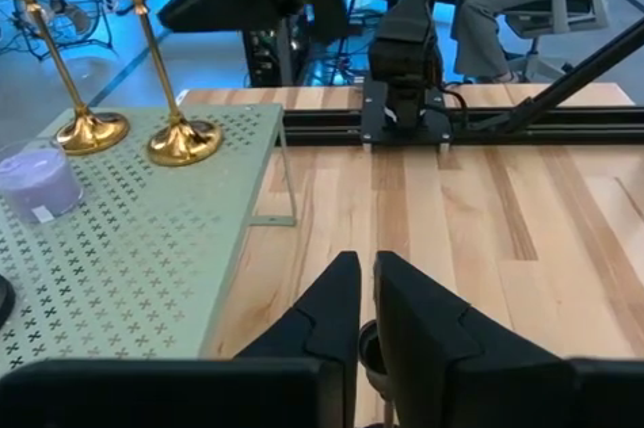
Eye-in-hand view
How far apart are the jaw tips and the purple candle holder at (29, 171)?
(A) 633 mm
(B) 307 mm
B

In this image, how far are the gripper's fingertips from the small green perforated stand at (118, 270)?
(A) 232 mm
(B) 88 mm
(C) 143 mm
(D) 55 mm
A

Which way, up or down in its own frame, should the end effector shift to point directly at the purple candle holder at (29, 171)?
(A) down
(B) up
A

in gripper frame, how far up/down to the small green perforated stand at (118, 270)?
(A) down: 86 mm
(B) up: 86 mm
A

